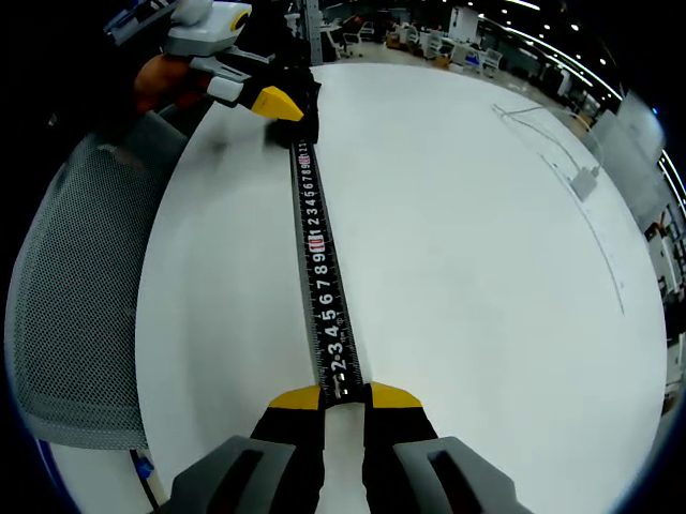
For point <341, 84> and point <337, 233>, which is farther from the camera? point <341, 84>
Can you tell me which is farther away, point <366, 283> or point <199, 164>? point <199, 164>
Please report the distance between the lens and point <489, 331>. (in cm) approx. 13.6 centimeters
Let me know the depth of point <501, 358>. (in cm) approx. 12.7 centimeters
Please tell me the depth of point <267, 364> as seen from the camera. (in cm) approx. 12.9 centimeters
